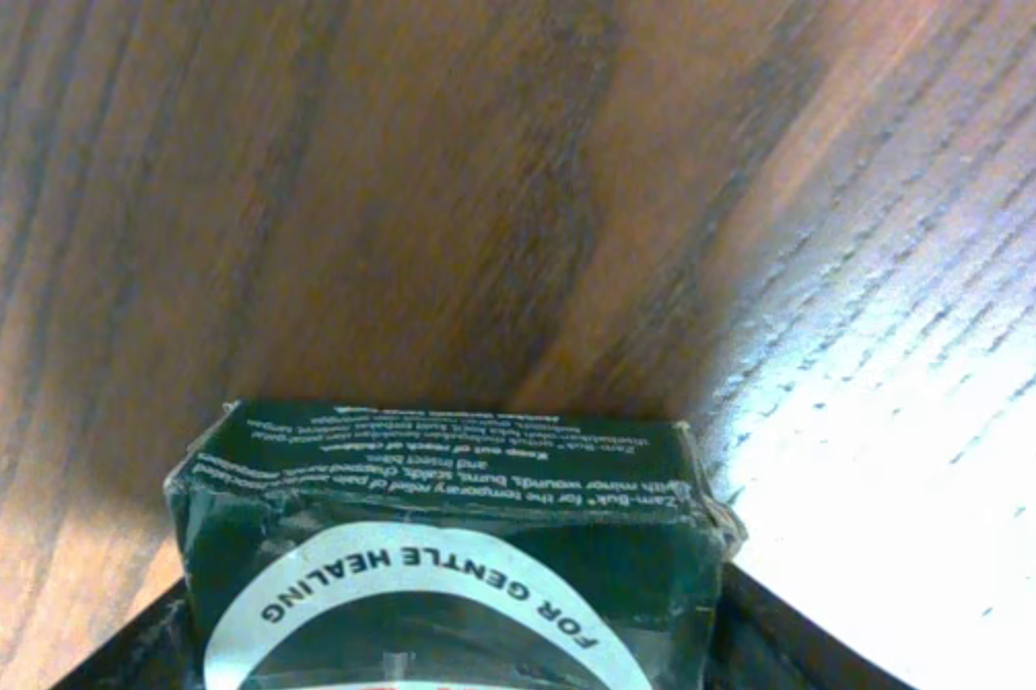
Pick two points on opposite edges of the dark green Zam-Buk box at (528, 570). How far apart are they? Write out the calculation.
True size ≈ 5.9 cm
Opposite edges: (186, 570), (723, 570)
Size in pixels = 723 - 186 = 537 px
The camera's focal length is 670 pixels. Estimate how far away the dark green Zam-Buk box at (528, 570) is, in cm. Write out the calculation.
Depth = focal length · true size / size in pixels = 670 · 5.9 / 537 = 7.4 cm
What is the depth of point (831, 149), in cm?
7.4
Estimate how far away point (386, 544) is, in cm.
7.1
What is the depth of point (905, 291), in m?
0.08
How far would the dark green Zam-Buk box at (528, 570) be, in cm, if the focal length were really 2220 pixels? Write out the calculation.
Depth = focal length · true size / size in pixels = 2220 · 5.9 / 537 = 24.4 cm
